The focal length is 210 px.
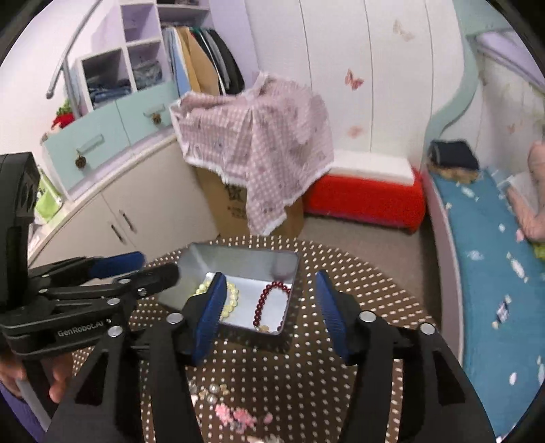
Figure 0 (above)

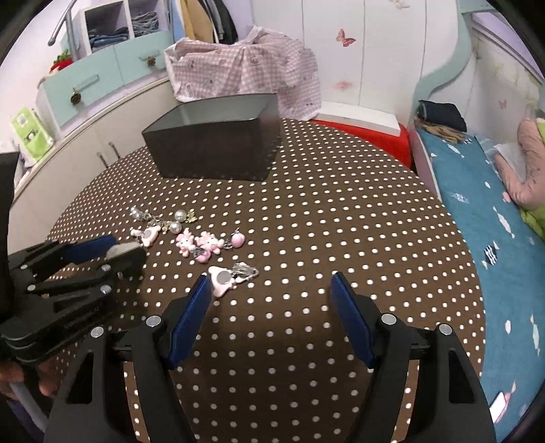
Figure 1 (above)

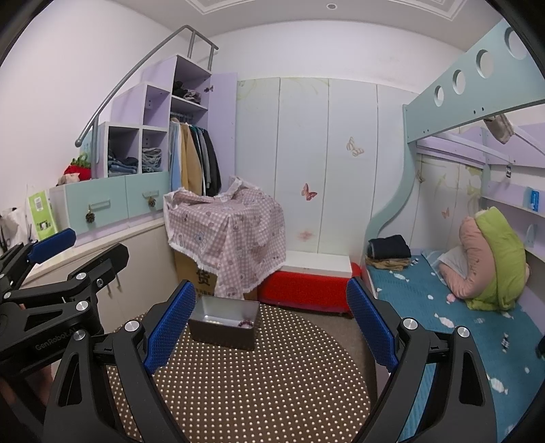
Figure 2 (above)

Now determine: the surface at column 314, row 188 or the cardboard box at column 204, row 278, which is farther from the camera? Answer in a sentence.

Given the surface at column 314, row 188 and the cardboard box at column 204, row 278, the farther one from the lens is the surface at column 314, row 188.

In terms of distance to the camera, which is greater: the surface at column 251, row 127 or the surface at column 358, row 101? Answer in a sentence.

When the surface at column 251, row 127 and the surface at column 358, row 101 are compared by camera distance, the farther is the surface at column 251, row 127.

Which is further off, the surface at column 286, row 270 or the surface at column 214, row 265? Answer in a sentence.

Depth comparison of the surface at column 286, row 270 and the surface at column 214, row 265: the farther is the surface at column 286, row 270.

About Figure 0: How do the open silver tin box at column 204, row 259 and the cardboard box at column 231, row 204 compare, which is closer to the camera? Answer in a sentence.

Of the open silver tin box at column 204, row 259 and the cardboard box at column 231, row 204, the one in front from the camera's view is the open silver tin box.

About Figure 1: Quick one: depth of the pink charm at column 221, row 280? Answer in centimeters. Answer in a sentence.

The pink charm at column 221, row 280 lies at roughly 14.0 cm from the camera.

